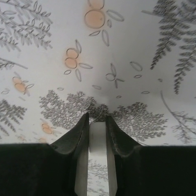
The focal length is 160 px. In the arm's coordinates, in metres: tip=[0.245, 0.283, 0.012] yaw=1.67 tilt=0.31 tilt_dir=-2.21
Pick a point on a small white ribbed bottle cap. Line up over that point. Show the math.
Small white ribbed bottle cap: pixel (98, 134)
Where the gripper would land: (98, 117)
Offset right in the picture ~ 0.005 m
Offset up in the picture ~ -0.001 m
Picture right, in the arm's axes = (cos(yaw), sin(yaw)) = (cos(1.67), sin(1.67)) = (-0.099, 0.995)
Picture up, in the arm's axes = (-sin(yaw), cos(yaw)) = (-0.995, -0.099)
Move = offset right * picture right + offset up * picture up = 0.005 * (-0.099, 0.995) + (-0.001) * (-0.995, -0.099) = (0.001, 0.005) m
Target = tip + move = (0.245, 0.283) + (0.001, 0.005) = (0.246, 0.288) m
Length of the move = sqrt(0.001**2 + 0.005**2) = 0.005 m
Lined up before moving (within 0.02 m)? 0.005 < 0.02, so yes
